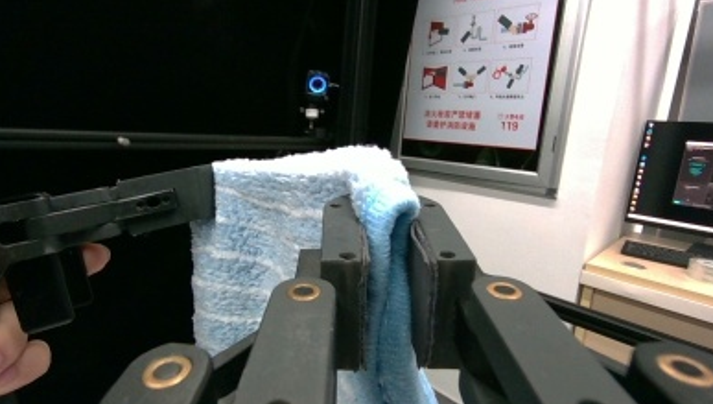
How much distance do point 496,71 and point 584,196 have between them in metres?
0.459

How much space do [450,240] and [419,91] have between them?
1445 mm

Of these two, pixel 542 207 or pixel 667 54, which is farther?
pixel 667 54

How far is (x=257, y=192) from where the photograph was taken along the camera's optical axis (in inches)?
6.63

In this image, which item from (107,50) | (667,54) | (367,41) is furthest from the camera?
(667,54)

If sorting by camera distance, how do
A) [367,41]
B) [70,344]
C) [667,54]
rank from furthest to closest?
[667,54] > [367,41] > [70,344]

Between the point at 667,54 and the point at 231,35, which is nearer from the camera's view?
the point at 231,35

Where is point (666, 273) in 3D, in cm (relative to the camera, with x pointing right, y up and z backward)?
(84.2, -19.6, -110.9)

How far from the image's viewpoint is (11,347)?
0.486 ft

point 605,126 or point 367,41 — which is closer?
point 605,126

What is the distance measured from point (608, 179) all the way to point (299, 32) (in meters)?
1.030

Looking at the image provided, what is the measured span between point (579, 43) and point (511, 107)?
0.239 m

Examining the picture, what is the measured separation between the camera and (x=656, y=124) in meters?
1.351

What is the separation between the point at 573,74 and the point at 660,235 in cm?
69.0

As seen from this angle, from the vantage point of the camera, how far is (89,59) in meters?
0.859

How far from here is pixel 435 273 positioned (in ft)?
0.225

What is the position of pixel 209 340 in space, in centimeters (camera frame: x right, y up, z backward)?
(-7.1, -6.6, -18.8)

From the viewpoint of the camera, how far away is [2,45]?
0.750 metres

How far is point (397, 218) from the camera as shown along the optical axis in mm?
85

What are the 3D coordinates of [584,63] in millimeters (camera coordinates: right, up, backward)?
(626, 379, -1114)

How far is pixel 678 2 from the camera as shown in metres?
1.400

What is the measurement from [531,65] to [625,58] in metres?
0.229

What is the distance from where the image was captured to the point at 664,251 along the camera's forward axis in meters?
1.233
